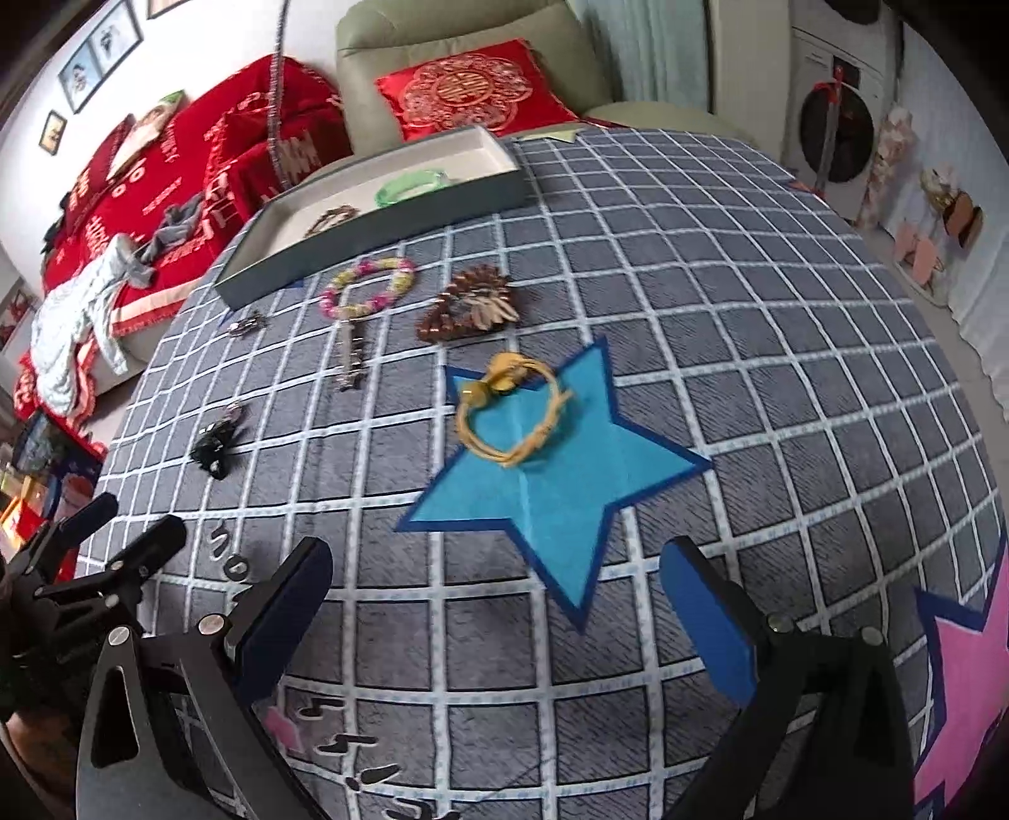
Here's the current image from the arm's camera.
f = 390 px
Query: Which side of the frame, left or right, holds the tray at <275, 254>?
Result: left
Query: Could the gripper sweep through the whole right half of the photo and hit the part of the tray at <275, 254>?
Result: no
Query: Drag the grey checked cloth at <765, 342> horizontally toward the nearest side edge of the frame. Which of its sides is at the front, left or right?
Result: right
